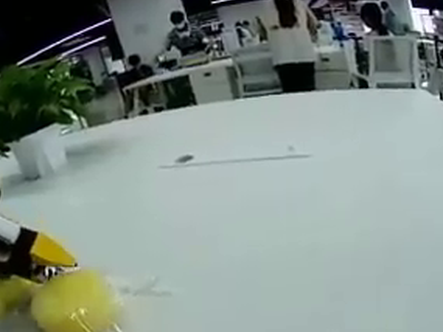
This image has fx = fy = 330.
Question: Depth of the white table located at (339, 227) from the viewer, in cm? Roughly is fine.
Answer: 36

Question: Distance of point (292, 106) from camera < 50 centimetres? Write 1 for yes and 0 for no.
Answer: 0

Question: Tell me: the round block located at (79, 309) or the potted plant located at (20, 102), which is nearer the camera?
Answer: round block

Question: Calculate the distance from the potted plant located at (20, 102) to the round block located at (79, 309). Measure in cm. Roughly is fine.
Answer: 68

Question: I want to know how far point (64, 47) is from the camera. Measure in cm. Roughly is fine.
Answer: 543

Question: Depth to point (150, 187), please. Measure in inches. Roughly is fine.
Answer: 22

